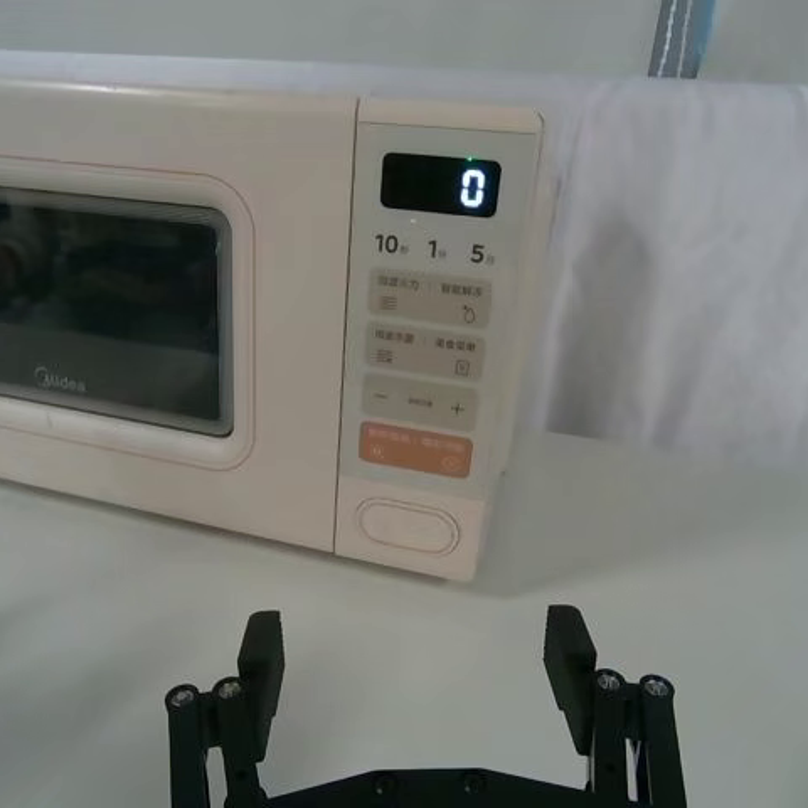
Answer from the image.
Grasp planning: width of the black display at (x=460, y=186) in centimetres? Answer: 2.4 centimeters
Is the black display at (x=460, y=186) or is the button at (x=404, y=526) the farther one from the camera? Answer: the button
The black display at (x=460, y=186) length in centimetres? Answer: 5.1 centimeters
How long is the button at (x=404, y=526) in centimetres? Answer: 5.6 centimeters
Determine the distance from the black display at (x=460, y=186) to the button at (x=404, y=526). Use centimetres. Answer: 17.7 centimeters
